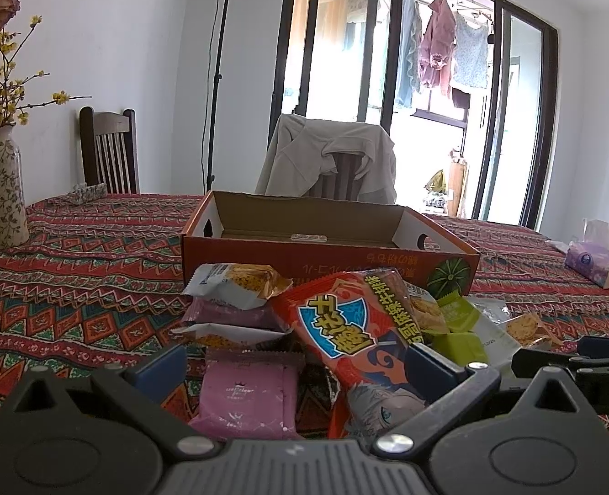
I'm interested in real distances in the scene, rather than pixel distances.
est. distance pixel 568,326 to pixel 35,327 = 62.2 cm
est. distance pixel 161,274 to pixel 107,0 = 98.3 cm
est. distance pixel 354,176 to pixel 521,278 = 93.3 cm
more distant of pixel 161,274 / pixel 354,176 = pixel 354,176
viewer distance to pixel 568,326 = 35.1 cm
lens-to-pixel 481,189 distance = 243.8 cm
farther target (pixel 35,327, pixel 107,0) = pixel 107,0
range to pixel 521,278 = 50.6 cm
